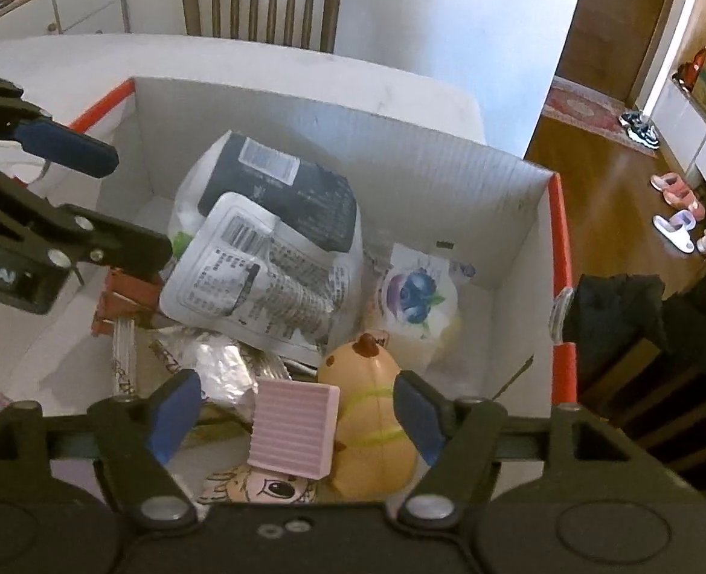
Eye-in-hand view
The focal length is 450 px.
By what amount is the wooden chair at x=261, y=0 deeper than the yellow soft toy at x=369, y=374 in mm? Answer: 829 millimetres farther.
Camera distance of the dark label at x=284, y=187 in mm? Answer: It's roughly 232 millimetres from the lens.
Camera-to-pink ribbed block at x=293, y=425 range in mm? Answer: The depth is 193 millimetres.
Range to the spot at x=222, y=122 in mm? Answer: 266 millimetres.
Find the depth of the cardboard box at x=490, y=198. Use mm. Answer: Roughly 260 millimetres.
